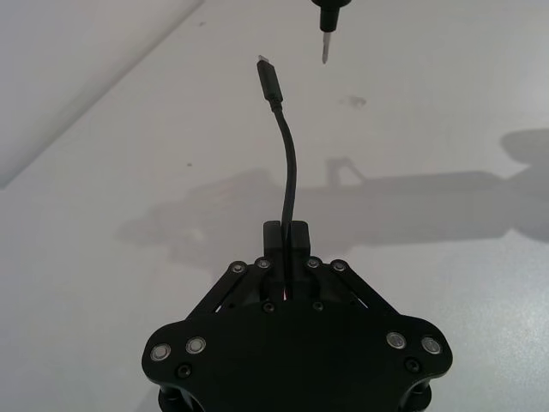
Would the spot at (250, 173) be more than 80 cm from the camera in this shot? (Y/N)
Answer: N
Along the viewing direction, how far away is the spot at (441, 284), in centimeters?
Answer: Looks like 24.1 cm.
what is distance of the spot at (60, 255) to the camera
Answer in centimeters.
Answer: 32.2 cm from the camera.
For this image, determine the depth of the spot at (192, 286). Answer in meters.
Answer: 0.279 m from the camera.
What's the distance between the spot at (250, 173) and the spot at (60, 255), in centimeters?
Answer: Roughly 19.9 cm.
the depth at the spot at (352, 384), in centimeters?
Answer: 9.2 cm from the camera.
